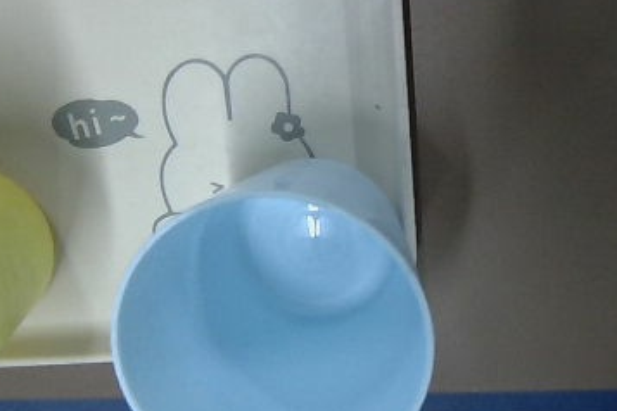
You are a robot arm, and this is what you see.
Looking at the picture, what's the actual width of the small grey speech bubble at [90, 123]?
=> 14 millimeters.
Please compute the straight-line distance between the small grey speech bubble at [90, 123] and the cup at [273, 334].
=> 83 millimeters.
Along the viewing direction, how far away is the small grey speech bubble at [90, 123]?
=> 237 millimeters.
